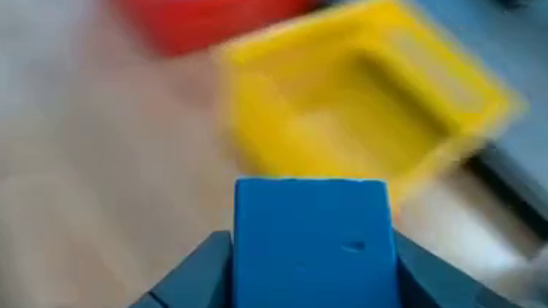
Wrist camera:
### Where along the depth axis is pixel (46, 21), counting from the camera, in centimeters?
30.1

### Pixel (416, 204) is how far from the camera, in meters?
0.306

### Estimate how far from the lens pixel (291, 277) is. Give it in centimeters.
8.2

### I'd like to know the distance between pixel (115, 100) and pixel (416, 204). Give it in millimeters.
195

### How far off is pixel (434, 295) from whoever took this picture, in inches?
2.9

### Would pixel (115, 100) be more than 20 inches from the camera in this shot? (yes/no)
no

